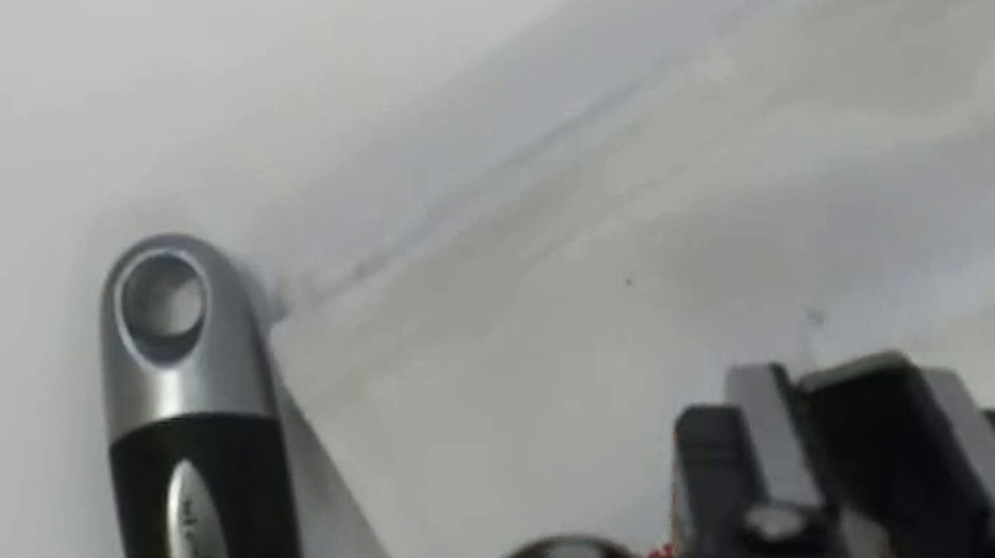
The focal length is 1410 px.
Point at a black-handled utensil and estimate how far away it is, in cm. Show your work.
Pixel: (202, 476)
Edge pixels: (118, 524), (290, 492)
Size in the image = sqrt((290 - 118)^2 + (524 - 492)^2) = 175 px
True size: about 2.7 cm
Depth = focal length * true size / size in the image = 1410 * 2.7 / 175 = 21.8 cm
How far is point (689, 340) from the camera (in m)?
0.229
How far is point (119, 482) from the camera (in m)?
0.228
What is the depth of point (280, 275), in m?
0.251
